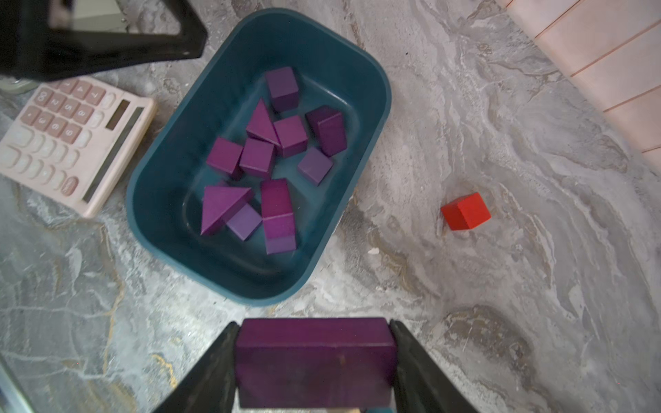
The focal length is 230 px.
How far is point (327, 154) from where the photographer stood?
269 mm

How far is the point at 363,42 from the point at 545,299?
36.7 cm

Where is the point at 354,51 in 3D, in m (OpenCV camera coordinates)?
(0.038, -0.145, 0.237)

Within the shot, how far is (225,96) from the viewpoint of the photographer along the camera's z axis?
0.809ft

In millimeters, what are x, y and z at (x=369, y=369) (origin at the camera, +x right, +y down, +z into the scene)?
(19, 56, 84)

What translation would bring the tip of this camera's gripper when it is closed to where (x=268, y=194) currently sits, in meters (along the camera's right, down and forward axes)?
(-0.051, -0.059, 0.142)

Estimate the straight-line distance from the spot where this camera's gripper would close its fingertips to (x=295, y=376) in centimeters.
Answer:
1.6

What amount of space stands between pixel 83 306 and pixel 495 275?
43.7 centimetres

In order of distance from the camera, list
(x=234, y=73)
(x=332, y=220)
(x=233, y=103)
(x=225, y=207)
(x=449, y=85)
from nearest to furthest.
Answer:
(x=332, y=220) → (x=225, y=207) → (x=234, y=73) → (x=233, y=103) → (x=449, y=85)

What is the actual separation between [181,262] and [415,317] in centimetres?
23.6

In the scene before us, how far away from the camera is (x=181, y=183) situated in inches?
9.39

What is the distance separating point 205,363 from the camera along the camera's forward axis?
2.81 inches

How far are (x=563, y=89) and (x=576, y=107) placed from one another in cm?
2.9

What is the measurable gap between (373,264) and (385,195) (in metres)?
0.076

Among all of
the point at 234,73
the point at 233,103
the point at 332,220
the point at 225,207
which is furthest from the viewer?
the point at 233,103

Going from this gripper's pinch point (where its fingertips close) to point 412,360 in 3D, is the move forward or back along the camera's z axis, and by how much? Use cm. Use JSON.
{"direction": "back", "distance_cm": 2.3}

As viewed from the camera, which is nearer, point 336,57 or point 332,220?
point 332,220

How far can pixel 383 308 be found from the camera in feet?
0.817

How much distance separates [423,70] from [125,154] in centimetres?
35.3

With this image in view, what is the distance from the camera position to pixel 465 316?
256mm

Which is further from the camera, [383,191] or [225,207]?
[383,191]

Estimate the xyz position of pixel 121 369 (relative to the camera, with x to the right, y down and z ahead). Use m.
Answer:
(-0.185, 0.147, 0.218)

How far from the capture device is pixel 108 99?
0.236 metres

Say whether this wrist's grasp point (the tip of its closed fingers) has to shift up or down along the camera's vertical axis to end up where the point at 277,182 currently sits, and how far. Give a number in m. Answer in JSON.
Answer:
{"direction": "up", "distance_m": 0.072}

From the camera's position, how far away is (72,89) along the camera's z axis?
0.787 ft

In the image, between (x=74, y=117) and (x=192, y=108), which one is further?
(x=74, y=117)

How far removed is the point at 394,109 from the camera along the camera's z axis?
11.47 inches
